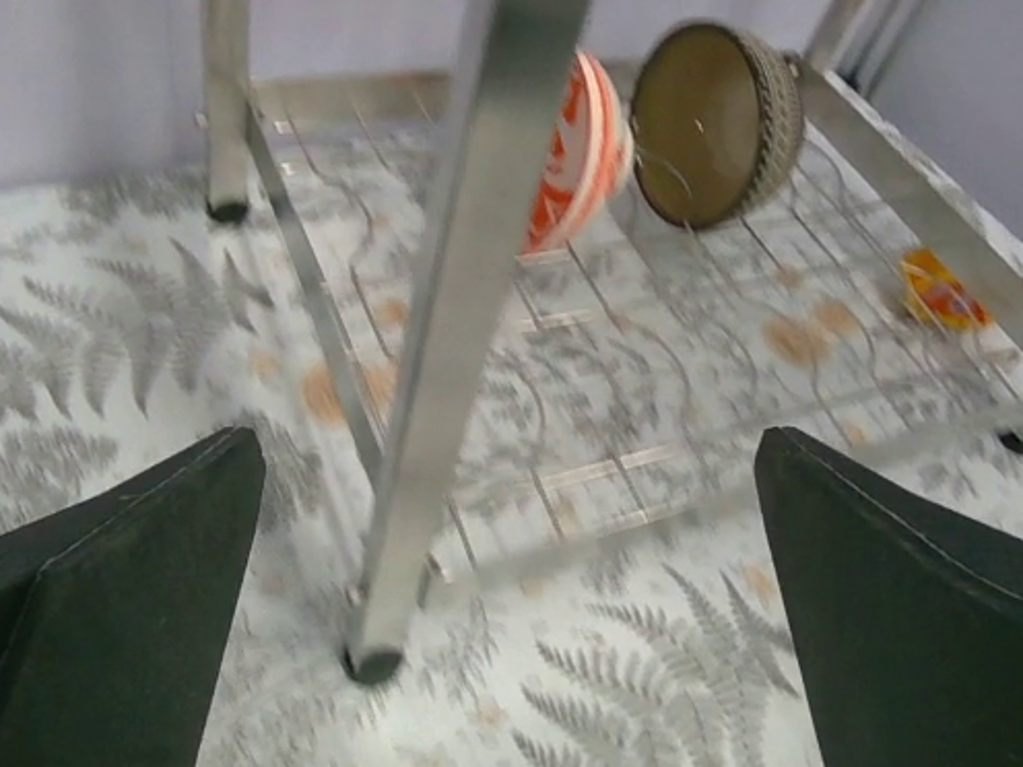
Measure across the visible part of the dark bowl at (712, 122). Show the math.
Actual size ~ 10.4 cm
Opposite edges: (717, 23), (717, 225)
Apparent size = 225 - 23 = 202 px
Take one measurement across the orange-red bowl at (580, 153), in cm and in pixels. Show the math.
Actual size ~ 7.7 cm
Opposite edges: (564, 244), (611, 82)
Apparent size = sqrt((611 - 564)**2 + (244 - 82)**2) = 169 px
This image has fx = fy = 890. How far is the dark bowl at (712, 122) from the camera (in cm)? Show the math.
Distance from the camera = focal length * actual size / apparent size = 890 * 10.4 / 202 = 45.8 cm
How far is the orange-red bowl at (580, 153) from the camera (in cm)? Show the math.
Distance from the camera = focal length * actual size / apparent size = 890 * 7.7 / 169 = 40.6 cm
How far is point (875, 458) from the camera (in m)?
0.465
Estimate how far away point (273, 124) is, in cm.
49.1
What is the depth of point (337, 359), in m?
0.421
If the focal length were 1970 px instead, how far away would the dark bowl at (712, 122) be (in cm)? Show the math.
Distance from the camera = focal length * actual size / apparent size = 1970 * 10.4 / 202 = 101.4 cm
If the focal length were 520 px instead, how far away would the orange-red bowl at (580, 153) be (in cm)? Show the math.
Distance from the camera = focal length * actual size / apparent size = 520 * 7.7 / 169 = 23.7 cm
